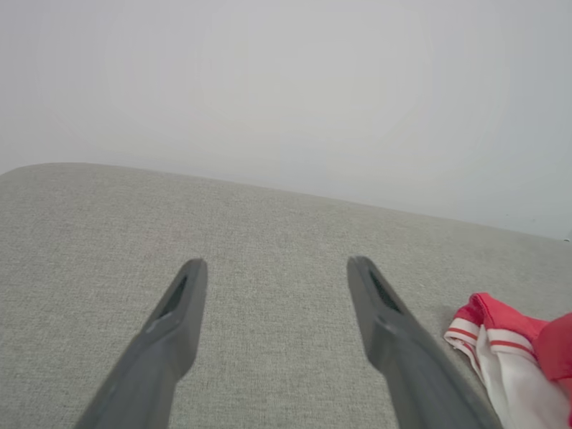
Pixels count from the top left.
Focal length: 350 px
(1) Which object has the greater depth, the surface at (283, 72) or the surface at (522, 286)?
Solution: The surface at (283, 72)
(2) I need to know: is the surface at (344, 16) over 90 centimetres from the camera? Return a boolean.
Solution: False
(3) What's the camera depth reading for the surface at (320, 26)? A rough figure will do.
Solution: Around 46 centimetres
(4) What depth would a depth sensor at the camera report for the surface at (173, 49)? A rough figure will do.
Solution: Around 46 centimetres
